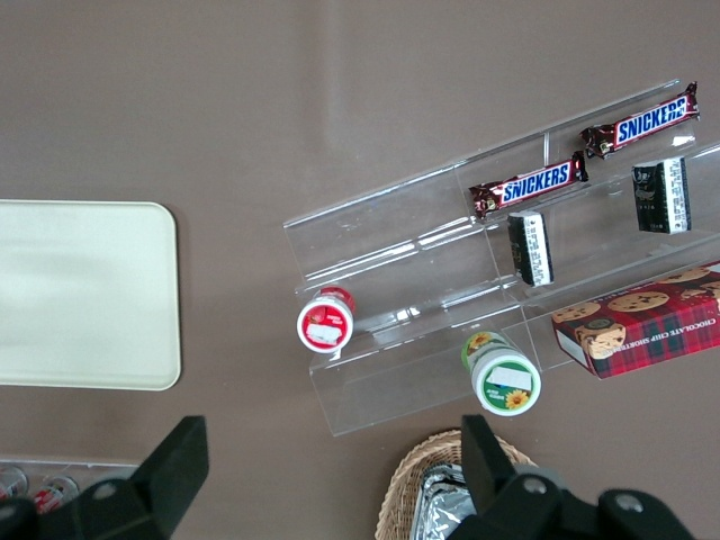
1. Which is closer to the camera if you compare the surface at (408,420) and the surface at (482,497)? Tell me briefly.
The closer one is the surface at (482,497).
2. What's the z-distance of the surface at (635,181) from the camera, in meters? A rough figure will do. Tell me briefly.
Its depth is about 0.46 m.
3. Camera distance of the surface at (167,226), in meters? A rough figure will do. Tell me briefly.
That's 0.59 m.
